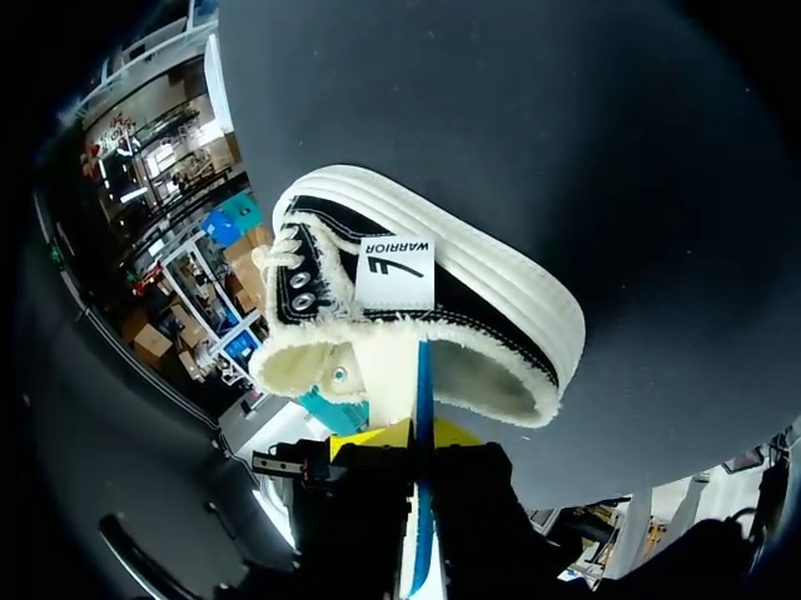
the spot where the white square label seen at [396, 263] is: what camera-relative move (left/right, up/down, forward/back) gets the shoe seen at [505, 325] there?
[A] 1.8 inches left, 1.1 inches down, 0.4 inches forward [B] 1.8 inches right, 1.1 inches down, 0.4 inches forward [C] 1.8 inches right, 1.1 inches up, 0.4 inches forward [D] 1.8 inches left, 1.1 inches up, 0.4 inches forward
D
Compared with 2.4 inches, is the white square label wider?
[A] Yes [B] No
B
